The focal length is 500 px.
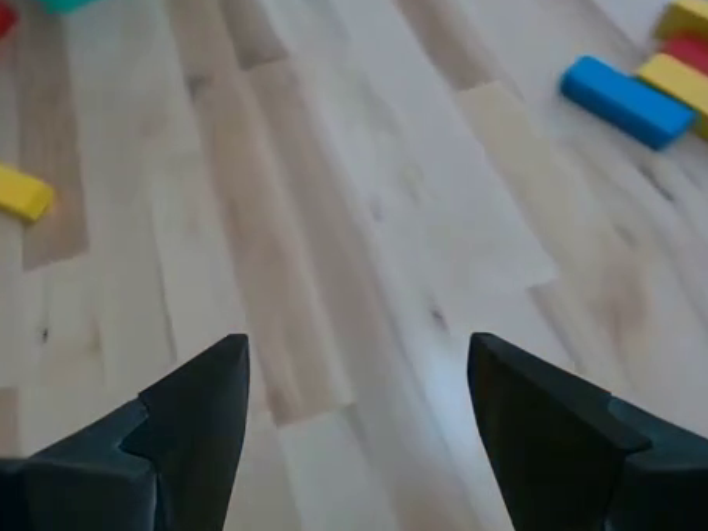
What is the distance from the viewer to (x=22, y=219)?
326 mm

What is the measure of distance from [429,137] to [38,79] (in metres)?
0.32

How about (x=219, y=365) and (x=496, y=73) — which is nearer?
(x=219, y=365)

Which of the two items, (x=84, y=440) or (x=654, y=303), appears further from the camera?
(x=654, y=303)

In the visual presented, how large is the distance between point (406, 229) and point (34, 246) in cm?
24.2

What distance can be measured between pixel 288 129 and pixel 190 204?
0.281ft

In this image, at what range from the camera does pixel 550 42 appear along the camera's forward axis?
1.226 ft

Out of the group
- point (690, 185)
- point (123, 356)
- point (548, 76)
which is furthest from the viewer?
point (548, 76)

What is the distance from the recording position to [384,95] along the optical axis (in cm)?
35.9

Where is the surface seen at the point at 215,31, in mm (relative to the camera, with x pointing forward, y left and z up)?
(400, 113, 189)

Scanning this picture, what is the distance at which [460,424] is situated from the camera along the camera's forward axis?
256mm

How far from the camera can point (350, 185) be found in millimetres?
326

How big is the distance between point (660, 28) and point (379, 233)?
247 mm

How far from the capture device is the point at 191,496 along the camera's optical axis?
0.224ft

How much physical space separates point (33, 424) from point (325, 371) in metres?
0.17

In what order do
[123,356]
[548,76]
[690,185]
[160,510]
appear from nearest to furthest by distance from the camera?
[160,510] < [123,356] < [690,185] < [548,76]

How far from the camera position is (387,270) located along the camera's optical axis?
29.7cm

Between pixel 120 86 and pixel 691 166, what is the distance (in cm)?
39.7

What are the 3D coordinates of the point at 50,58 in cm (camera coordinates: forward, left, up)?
(39.8, 25.3, 17.3)

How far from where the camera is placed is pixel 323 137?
13.56 inches

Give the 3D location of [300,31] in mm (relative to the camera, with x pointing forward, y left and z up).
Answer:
(394, 43, 183)

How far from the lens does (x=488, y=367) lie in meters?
0.10

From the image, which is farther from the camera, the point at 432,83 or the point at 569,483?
the point at 432,83
